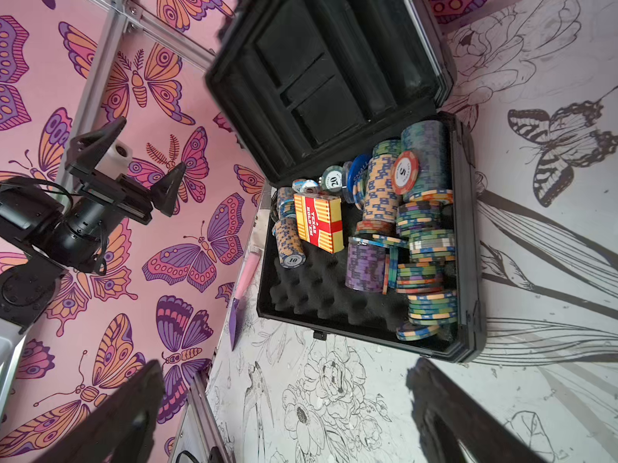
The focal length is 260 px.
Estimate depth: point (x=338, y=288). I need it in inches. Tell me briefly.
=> Roughly 13.2 inches from the viewpoint.
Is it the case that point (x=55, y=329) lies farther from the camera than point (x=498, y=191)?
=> yes
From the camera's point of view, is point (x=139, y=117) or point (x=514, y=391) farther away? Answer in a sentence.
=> Point (x=139, y=117) is farther.
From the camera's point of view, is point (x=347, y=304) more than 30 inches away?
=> no
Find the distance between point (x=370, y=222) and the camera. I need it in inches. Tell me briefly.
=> Estimated at 11.5 inches.
